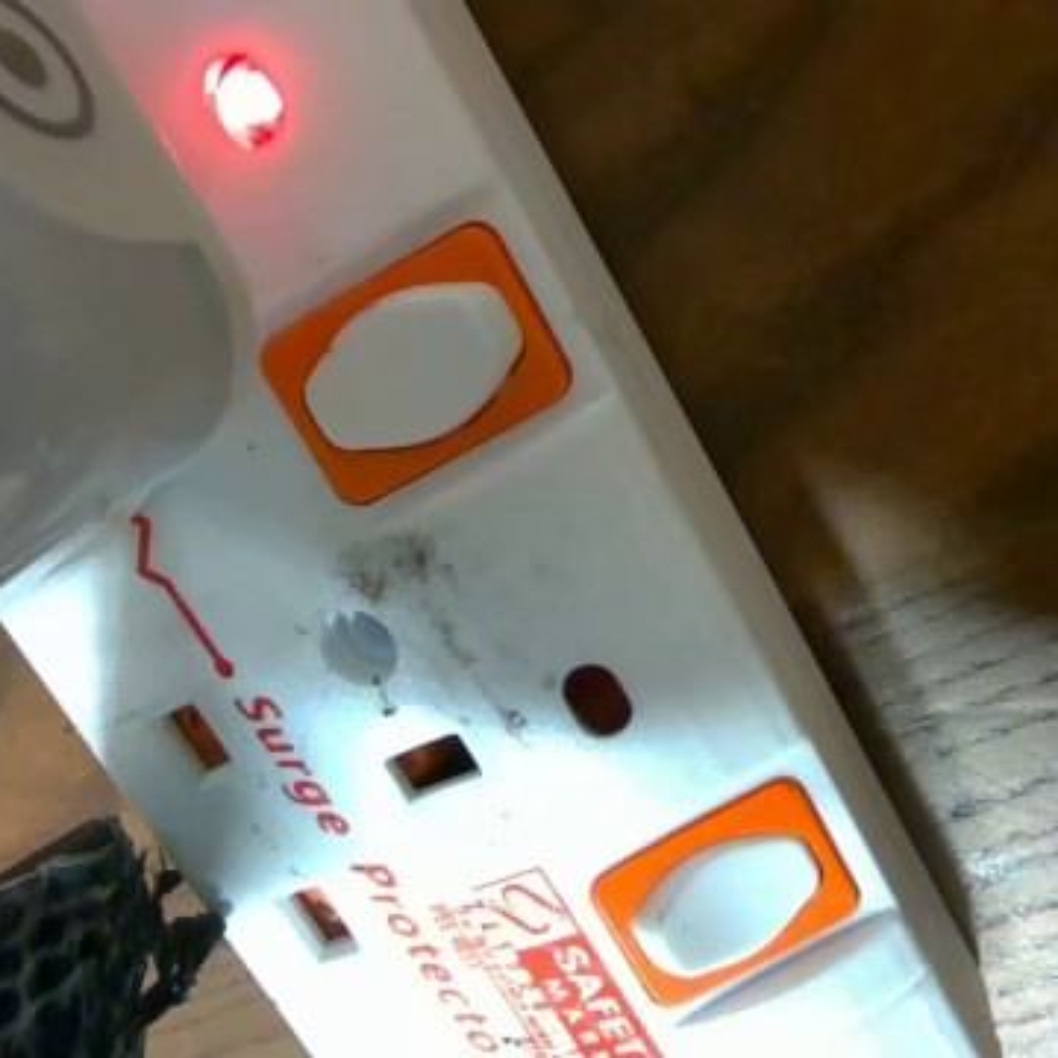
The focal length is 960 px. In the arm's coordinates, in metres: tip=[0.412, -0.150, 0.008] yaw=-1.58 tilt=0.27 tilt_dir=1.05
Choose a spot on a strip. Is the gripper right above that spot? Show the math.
Strip: pixel (512, 677)
Spot straight below the gripper: (587, 874)
Offset right in the picture ≈ -0.004 m
Offset up in the picture ≈ 0.025 m
Picture right, in the arm's axes = (cos(yaw), sin(yaw)) = (cos(-1.58), sin(-1.58)) = (-0.009, -1.000)
Picture up, in the arm's axes = (-sin(yaw), cos(yaw)) = (1.000, -0.009)
Move = offset right × picture right + offset up × picture up = -0.004 × (-0.009, -1.000) + 0.025 × (1.000, -0.009) = (0.025, 0.004) m
Target = tip + move = (0.412, -0.150) + (0.025, 0.004) = (0.437, -0.146) m
Distance to move = √(0.025² + 0.004²) = 0.025 m
Lined up (within 0.02 m)? 0.025 ≥ 0.02, so no
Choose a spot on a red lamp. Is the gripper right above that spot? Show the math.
Red lamp: pixel (248, 95)
Spot straight below the gripper: (587, 874)
Offset right in the picture ≈ -0.024 m
Offset up in the picture ≈ 0.071 m
Picture right, in the arm's axes = (cos(yaw), sin(yaw)) = (cos(-1.58), sin(-1.58)) = (-0.009, -1.000)
Picture up, in the arm's axes = (-sin(yaw), cos(yaw)) = (1.000, -0.009)
Move = offset right × picture right + offset up × picture up = -0.024 × (-0.009, -1.000) + 0.071 × (1.000, -0.009) = (0.071, 0.023) m
Target = tip + move = (0.412, -0.150) + (0.071, 0.023) = (0.483, -0.127) m
Distance to move = √(0.071² + 0.023²) = 0.075 m
Lined up (within 0.02 m)? 0.075 ≥ 0.02, so no
